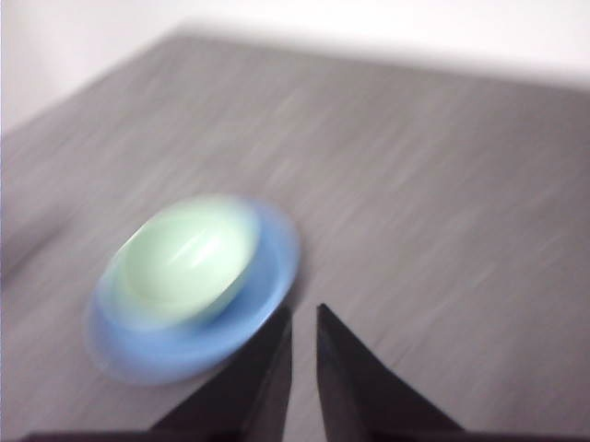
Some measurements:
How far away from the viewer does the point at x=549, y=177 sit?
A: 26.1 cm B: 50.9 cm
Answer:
B
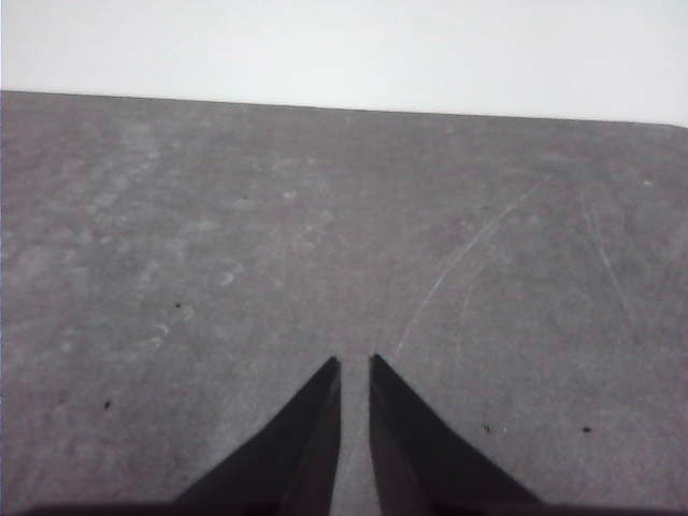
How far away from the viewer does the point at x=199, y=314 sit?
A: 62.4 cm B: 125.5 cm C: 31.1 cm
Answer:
C
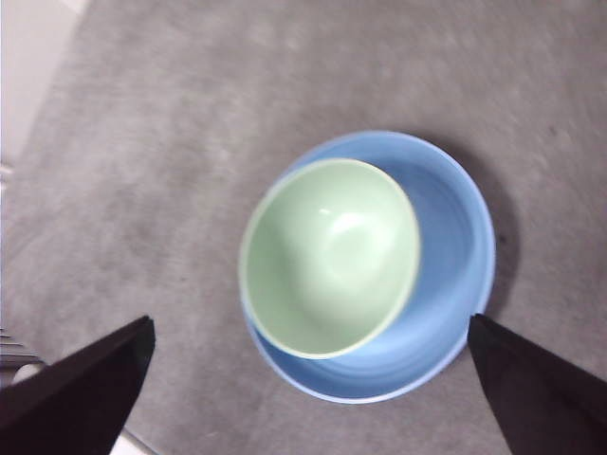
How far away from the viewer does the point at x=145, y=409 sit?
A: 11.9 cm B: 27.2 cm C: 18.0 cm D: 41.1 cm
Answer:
D
